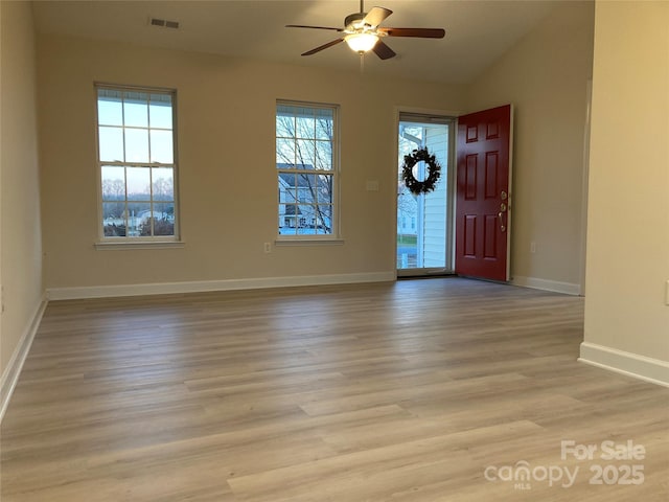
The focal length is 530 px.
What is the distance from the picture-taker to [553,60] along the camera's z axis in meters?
5.70

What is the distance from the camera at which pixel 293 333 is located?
372cm

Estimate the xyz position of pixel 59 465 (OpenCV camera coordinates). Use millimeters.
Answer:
(-912, 711, 1739)

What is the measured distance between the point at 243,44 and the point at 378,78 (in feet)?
5.84

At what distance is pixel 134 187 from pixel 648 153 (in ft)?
15.4

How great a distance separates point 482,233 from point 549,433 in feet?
15.7

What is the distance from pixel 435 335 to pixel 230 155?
324cm

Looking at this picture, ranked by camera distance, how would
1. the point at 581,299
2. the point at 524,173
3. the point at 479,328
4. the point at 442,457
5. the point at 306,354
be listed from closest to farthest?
the point at 442,457, the point at 306,354, the point at 479,328, the point at 581,299, the point at 524,173

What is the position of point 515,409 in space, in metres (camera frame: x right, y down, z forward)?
(0.78, 0.68, 2.25)

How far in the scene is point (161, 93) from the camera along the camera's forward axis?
5.55m

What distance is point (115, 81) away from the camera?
208 inches

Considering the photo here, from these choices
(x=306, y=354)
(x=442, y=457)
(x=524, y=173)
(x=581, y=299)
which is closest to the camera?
(x=442, y=457)

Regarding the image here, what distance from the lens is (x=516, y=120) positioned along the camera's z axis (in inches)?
244

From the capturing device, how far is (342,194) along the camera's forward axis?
21.0 ft

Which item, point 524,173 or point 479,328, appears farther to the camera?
point 524,173

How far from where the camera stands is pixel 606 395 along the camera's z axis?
2434 millimetres

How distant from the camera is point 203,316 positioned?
431 cm

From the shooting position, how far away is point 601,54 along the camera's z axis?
283cm

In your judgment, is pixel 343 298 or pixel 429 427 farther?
pixel 343 298

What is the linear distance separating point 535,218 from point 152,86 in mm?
4436

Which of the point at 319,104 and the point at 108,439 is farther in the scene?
the point at 319,104

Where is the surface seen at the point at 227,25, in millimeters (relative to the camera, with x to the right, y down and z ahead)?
(-1057, -2222, 5184)

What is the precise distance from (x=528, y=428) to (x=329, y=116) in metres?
5.00
